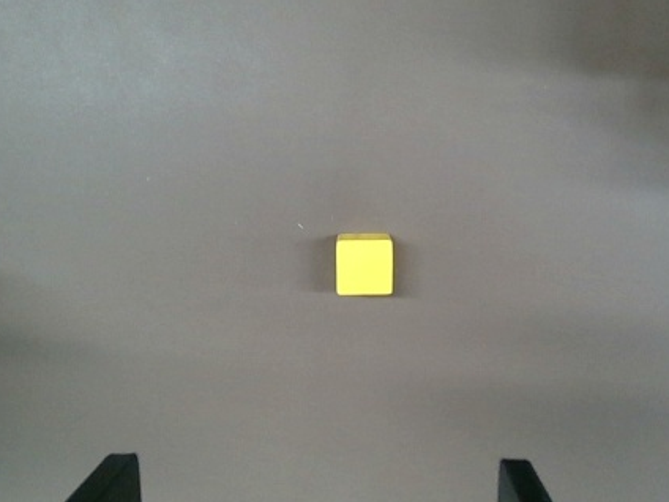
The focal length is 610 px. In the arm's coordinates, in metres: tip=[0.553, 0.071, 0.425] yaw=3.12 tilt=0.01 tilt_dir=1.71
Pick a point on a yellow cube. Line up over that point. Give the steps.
Yellow cube: at (363, 253)
Spot straight below the gripper: (348, 266)
Gap right in the picture ≈ 0.014 m
Gap up in the picture ≈ 0.011 m
Picture right, in the arm's axes = (cos(yaw), sin(yaw)) = (cos(3.12), sin(3.12)) = (-1.000, 0.022)
Picture up, in the arm's axes = (-sin(yaw), cos(yaw)) = (-0.022, -1.000)
Move = gap right × picture right + gap up × picture up = 0.014 × (-1.000, 0.022) + 0.011 × (-0.022, -1.000) = (-0.014, -0.011) m
Goal = tip + move = (0.553, 0.071) + (-0.014, -0.011) = (0.539, 0.060) m
Distance to move = √((-0.014)² + (-0.011)²) = 0.018 m
Lined up before moving (within 0.02 m)? 0.018 < 0.02, so yes
